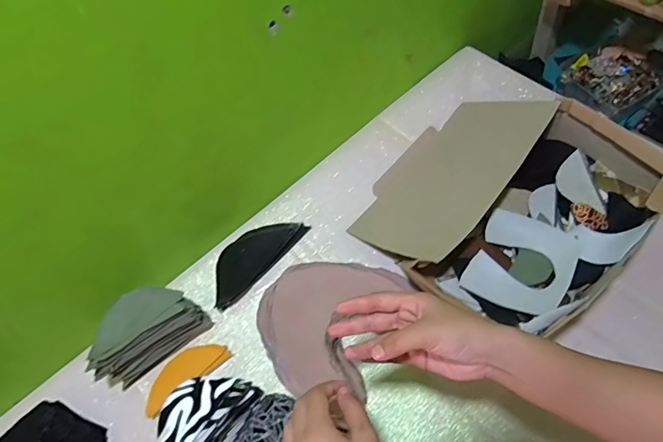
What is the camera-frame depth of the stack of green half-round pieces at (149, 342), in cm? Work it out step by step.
Edge pixels: (89, 371), (188, 298)
Actual size across the line of sight ≈ 15.3 cm
Apparent size = √((188 − 89)² + (371 − 298)²) = 123 px
Focal length ≈ 450 px
Depth = focal length × actual size / apparent size = 450 × 15.3 / 123 = 56.0 cm
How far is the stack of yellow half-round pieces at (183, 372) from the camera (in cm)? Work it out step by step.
Edge pixels: (145, 412), (227, 348)
Actual size across the line of sight ≈ 13.4 cm
Apparent size = √((227 − 145)² + (412 − 348)²) = 104 px
Depth = focal length × actual size / apparent size = 450 × 13.4 / 104 = 58.0 cm
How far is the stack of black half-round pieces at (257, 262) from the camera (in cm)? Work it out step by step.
Edge pixels: (216, 308), (301, 223)
Actual size across the line of sight ≈ 17.7 cm
Apparent size = √((301 − 216)² + (308 − 223)²) = 120 px
Depth = focal length × actual size / apparent size = 450 × 17.7 / 120 = 66.4 cm
